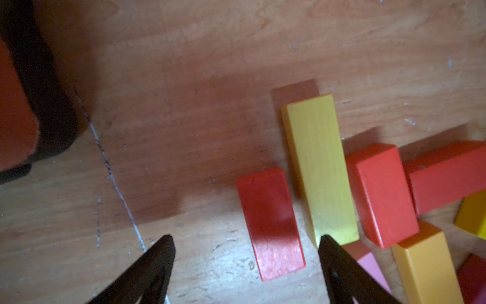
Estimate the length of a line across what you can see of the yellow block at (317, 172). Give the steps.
Actual size ~ 2.8 cm
Edges: (297, 177), (346, 167)
Apparent size = sqrt((346 - 297)**2 + (177 - 167)**2) = 50 px
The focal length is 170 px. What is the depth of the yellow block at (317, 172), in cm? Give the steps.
Distance = focal length * actual size / apparent size = 170 * 2.8 / 50 = 9.5 cm
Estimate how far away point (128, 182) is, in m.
0.107
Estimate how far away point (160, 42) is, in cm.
10.2
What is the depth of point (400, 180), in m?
0.103
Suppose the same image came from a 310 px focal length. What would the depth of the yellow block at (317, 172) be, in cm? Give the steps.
Distance = focal length * actual size / apparent size = 310 * 2.8 / 50 = 17.4 cm
